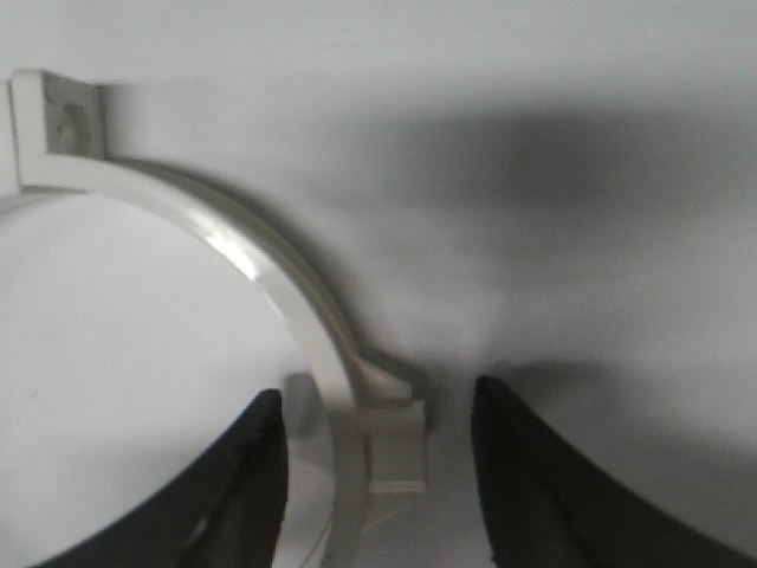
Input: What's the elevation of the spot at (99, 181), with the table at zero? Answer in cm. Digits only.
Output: 1.7
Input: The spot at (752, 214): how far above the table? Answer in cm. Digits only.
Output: 0.0
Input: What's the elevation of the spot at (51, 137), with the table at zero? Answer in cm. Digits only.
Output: 1.6
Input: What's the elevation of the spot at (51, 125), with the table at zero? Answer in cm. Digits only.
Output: 1.6
